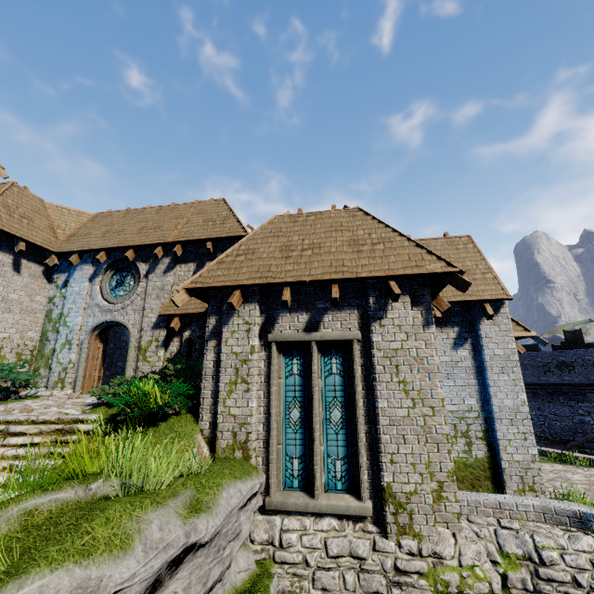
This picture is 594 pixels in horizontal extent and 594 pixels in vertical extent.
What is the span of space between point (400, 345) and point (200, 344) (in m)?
7.41

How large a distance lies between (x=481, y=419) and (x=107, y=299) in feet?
47.6

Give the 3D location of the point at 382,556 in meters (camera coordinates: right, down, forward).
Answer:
(1.72, 5.20, 5.95)

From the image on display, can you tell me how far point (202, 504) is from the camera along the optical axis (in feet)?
14.9

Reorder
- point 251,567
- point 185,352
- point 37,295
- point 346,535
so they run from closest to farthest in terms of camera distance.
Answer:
1. point 251,567
2. point 346,535
3. point 185,352
4. point 37,295

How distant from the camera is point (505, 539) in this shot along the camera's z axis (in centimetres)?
664

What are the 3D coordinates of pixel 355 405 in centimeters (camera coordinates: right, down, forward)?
(137, 256, 702)

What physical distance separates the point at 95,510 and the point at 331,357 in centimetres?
526

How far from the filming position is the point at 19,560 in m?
2.95

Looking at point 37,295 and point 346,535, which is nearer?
point 346,535

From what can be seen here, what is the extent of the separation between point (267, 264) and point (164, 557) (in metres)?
6.31

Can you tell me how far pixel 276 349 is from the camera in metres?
7.68

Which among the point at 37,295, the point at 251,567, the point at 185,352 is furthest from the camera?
the point at 37,295

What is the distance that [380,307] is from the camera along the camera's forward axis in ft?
24.0

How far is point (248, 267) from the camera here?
27.3ft

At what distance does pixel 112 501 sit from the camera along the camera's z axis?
3852mm

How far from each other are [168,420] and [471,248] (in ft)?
39.1

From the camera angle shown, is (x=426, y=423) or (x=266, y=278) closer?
(x=426, y=423)

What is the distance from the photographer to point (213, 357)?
7.90 m

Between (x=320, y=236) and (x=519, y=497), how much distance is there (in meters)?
8.52

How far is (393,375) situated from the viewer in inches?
270

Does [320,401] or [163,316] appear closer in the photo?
[320,401]

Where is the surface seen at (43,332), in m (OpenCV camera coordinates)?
(-10.78, 1.52, 12.62)
